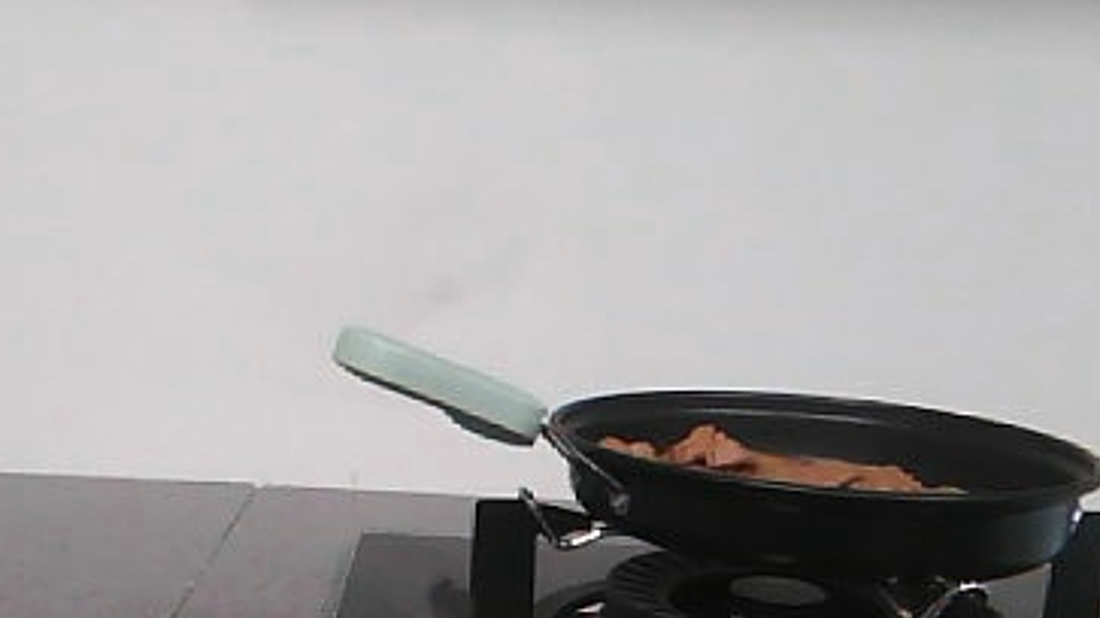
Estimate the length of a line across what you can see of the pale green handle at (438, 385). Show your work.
True span: about 6.3 cm
Edges: (334, 341), (540, 429)
Span in the image = sqrt((540 - 334)^2 + (429 - 341)^2) = 224 px
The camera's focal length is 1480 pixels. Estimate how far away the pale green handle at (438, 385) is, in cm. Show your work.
Depth = focal length * true span / span in the image = 1480 * 6.3 / 224 = 41.6 cm
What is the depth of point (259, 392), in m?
0.753
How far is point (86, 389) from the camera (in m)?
0.756
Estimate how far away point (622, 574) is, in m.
0.486
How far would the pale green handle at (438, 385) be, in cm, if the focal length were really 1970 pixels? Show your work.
Depth = focal length * true span / span in the image = 1970 * 6.3 / 224 = 55.4 cm
